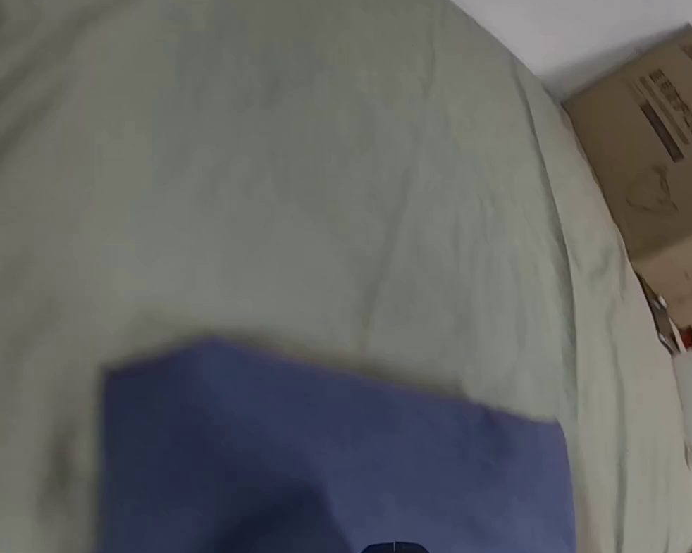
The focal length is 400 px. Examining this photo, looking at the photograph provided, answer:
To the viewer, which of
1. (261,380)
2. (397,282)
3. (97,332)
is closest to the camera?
(97,332)

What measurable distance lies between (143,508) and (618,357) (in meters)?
0.512

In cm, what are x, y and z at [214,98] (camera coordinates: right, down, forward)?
(-7.6, -10.7, 21.8)

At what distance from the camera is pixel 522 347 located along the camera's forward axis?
0.281m

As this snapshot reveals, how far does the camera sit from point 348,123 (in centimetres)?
27.9

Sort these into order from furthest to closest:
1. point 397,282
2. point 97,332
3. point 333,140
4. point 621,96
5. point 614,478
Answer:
point 621,96
point 614,478
point 333,140
point 397,282
point 97,332

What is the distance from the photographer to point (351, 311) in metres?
0.200

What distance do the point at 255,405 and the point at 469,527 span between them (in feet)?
0.428

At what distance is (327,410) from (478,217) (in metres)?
0.228

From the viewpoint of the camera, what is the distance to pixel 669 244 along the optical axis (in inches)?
25.87

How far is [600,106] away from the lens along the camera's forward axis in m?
0.915

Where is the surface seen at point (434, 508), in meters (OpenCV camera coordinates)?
(0.042, 0.112, 0.168)

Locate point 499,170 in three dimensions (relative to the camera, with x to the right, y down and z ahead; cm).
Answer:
(15.9, -12.1, 40.7)

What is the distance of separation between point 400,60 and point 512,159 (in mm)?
176

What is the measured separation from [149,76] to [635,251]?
0.890m

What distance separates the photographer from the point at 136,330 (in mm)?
138

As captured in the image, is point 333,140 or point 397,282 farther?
point 333,140

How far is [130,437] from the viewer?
0.387 feet

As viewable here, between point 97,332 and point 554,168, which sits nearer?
point 97,332

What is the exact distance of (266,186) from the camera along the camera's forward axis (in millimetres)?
208

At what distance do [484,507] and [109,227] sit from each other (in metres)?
0.230

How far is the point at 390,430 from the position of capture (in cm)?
17.7

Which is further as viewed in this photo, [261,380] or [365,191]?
[365,191]
